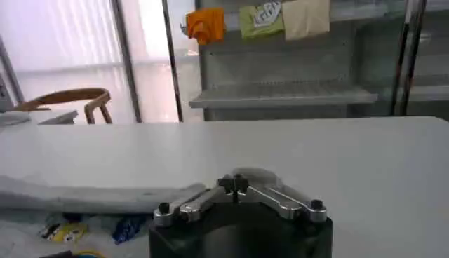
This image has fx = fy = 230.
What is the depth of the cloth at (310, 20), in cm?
95.5
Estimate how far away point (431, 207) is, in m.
0.273
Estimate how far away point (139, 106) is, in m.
1.974
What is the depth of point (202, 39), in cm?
109.2
